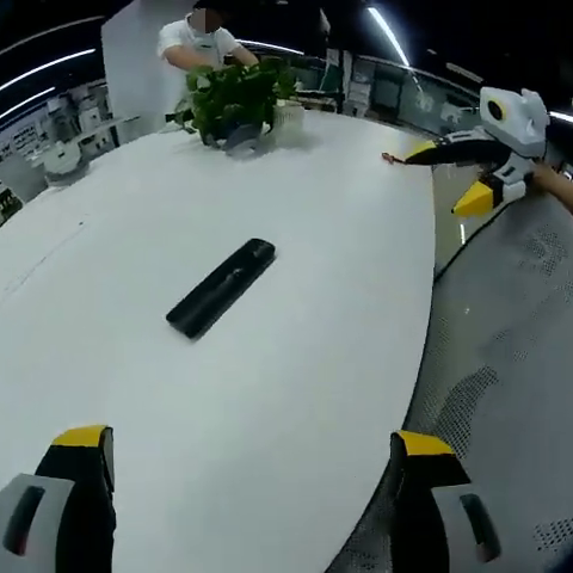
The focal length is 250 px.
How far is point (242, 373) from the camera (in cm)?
21.4
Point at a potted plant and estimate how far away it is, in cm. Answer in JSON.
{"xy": [236, 100], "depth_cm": 50.5}
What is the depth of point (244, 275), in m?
0.271
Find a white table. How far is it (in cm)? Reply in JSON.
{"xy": [98, 357], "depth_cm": 22.4}
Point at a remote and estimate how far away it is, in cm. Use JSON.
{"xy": [221, 287], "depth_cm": 25.8}
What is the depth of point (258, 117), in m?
0.520
